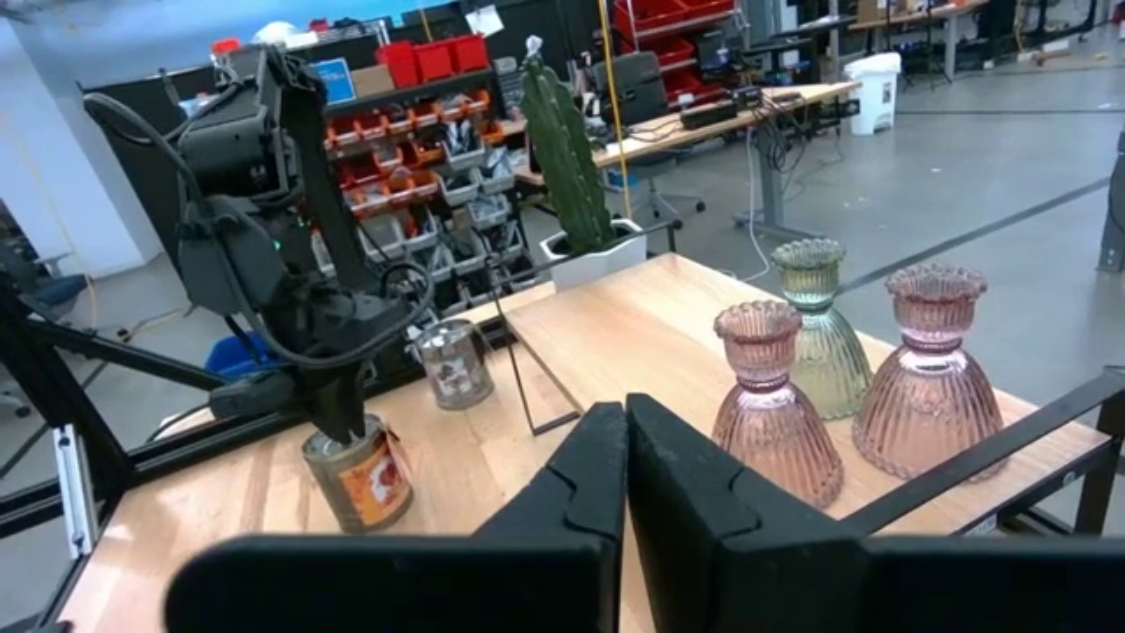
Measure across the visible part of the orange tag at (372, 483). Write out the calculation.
Actual size ≈ 4.7 cm
Endpoints: (349, 494), (398, 471)
Size in pixels = sqrt((398 - 349)^2 + (494 - 471)^2) = 54 px
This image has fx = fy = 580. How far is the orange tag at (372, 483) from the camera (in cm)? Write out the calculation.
Depth = focal length * actual size / size in pixels = 580 * 4.7 / 54 = 50.5 cm
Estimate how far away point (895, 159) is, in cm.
383.6
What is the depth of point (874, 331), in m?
2.138
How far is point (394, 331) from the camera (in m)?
0.461
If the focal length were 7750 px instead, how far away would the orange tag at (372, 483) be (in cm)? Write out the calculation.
Depth = focal length * actual size / size in pixels = 7750 * 4.7 / 54 = 674.5 cm
